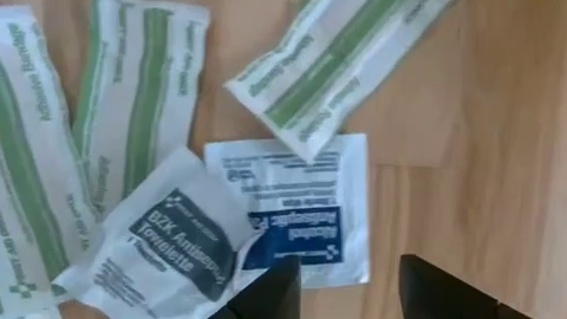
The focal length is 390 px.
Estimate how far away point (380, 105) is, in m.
0.121
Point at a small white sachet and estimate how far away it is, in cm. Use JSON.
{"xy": [152, 275], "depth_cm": 12.0}
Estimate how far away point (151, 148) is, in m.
0.117
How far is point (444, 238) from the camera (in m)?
0.127
